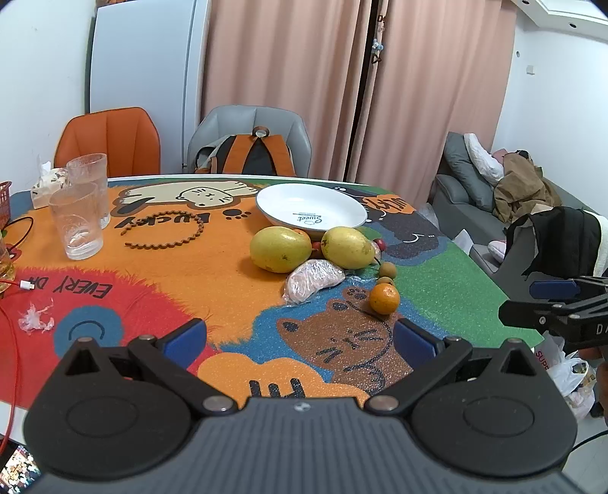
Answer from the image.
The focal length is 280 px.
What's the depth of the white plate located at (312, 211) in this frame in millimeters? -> 564
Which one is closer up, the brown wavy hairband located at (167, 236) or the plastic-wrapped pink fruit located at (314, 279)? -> plastic-wrapped pink fruit
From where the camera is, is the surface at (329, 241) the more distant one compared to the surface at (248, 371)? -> Yes
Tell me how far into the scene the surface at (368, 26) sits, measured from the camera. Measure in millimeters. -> 1375
